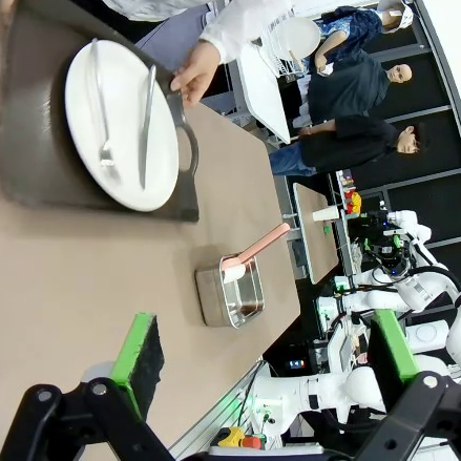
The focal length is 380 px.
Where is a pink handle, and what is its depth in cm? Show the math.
Location: (280, 229)
Opposite edges: (239, 260), (288, 225)
Span in the image = √((288 - 239)² + (260 - 225)²) = 60 px
Real span ≈ 10.7 cm
Depth = focal length × real span / span in the image = 380 × 10.7 / 60 = 67.8 cm
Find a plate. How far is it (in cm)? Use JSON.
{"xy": [122, 71], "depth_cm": 51.9}
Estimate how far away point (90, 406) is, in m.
0.093
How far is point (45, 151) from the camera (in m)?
0.374
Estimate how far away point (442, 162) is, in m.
3.348
